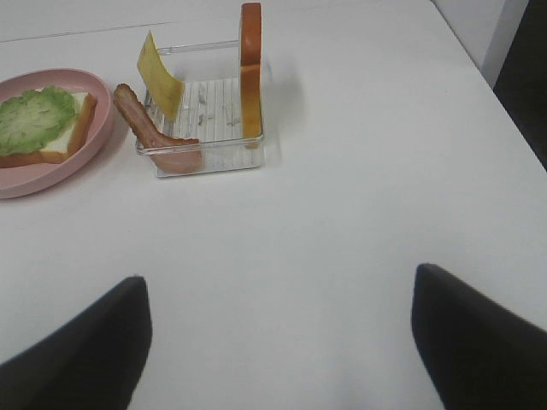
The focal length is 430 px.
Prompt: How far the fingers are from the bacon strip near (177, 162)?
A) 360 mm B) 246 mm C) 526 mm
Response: A

